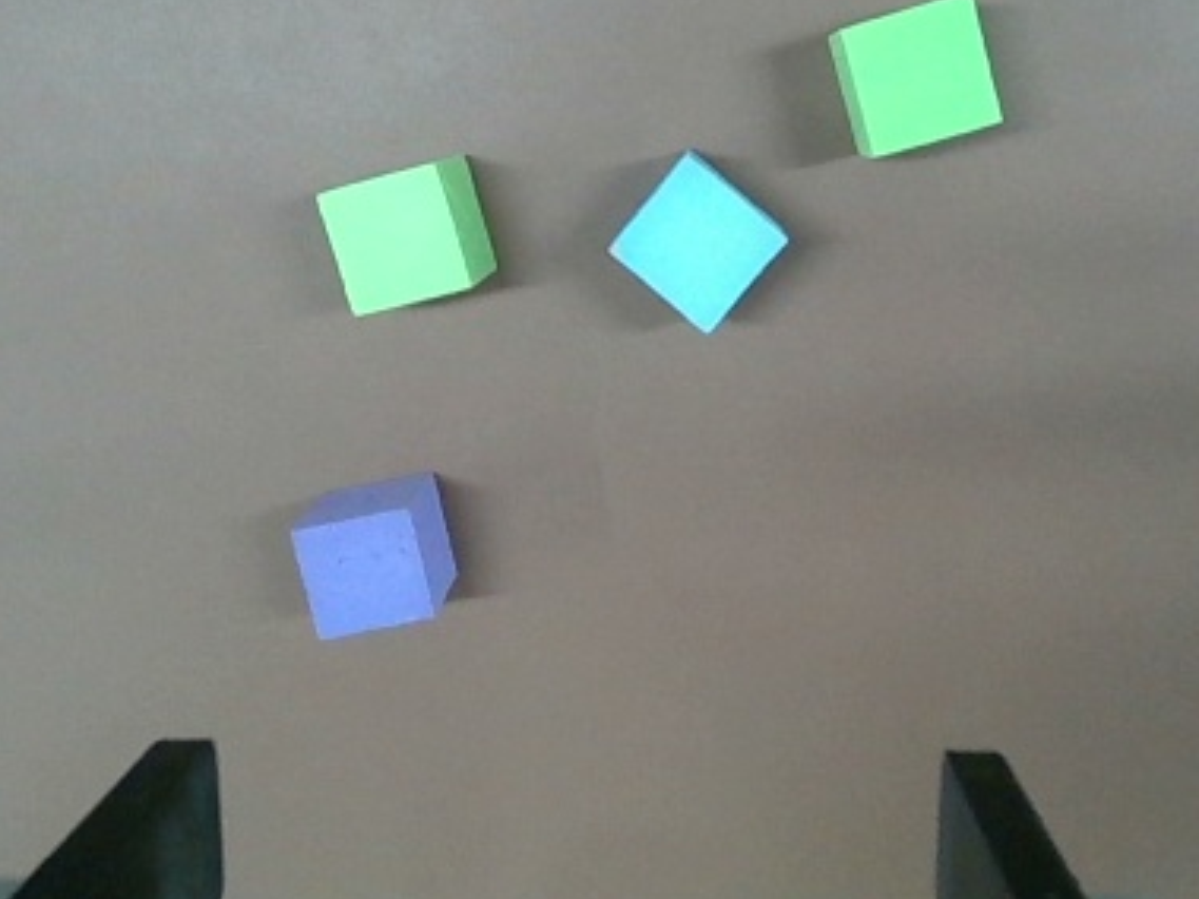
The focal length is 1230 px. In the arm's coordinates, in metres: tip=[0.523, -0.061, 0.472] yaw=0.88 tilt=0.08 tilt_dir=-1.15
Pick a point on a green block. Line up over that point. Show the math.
Green block: at (912, 68)
Going straight down, the gripper lands at: (673, 318)
Error right in the image ≈ 0.111 m
Error up in the image ≈ 0.122 m
Image right, in the arm's axes = (cos(yaw), sin(yaw)) = (cos(0.88), sin(0.88)) = (0.637, 0.771)
Image up, in the arm's axes = (-sin(yaw), cos(yaw)) = (-0.771, 0.637)
Move = error right * image right + error up * image up = 0.111 * (0.637, 0.771) + 0.122 * (-0.771, 0.637) = (-0.023, 0.163) m
Goal = tip + move = (0.523, -0.061) + (-0.023, 0.163) = (0.500, 0.102) m
Length of the move = sqrt((-0.023)^2 + 0.163^2) = 0.165 m
Lined up before moving (within 0.02 m)? 0.165 >= 0.02, so no
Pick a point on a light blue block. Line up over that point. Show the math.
Light blue block: at (694, 242)
Going straight down, the gripper lands at: (673, 318)
Error right in the image ≈ 0.012 m
Error up in the image ≈ 0.045 m
Image right, in the arm's axes = (cos(yaw), sin(yaw)) = (cos(0.88), sin(0.88)) = (0.637, 0.771)
Image up, in the arm's axes = (-sin(yaw), cos(yaw)) = (-0.771, 0.637)
Move = error right * image right + error up * image up = 0.012 * (0.637, 0.771) + 0.045 * (-0.771, 0.637) = (-0.027, 0.038) m
Goal = tip + move = (0.523, -0.061) + (-0.027, 0.038) = (0.496, -0.023) m
Length of the move = sqrt((-0.027)^2 + 0.038^2) = 0.047 m
Lined up before moving (within 0.02 m)? 0.047 >= 0.02, so no
